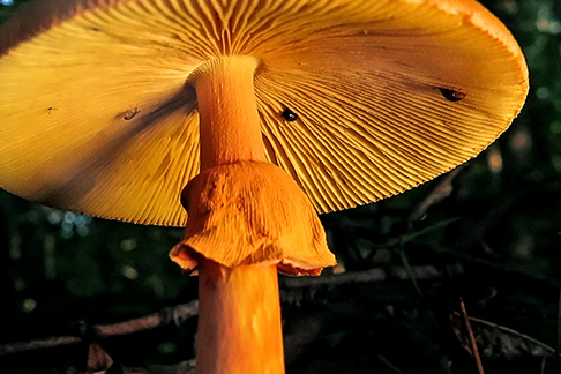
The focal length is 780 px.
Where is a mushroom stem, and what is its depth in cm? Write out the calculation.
Location: (227, 111)
Endpoints: (225, 55), (231, 163)
Span in the image = √((231 − 225)² + (163 − 55)²) = 108 px
True span ≈ 1.9 cm
Distance = focal length × true span / span in the image = 780 × 1.9 / 108 = 13.7 cm
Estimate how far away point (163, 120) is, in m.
0.162
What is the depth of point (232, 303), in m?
0.120
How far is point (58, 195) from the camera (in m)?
0.165
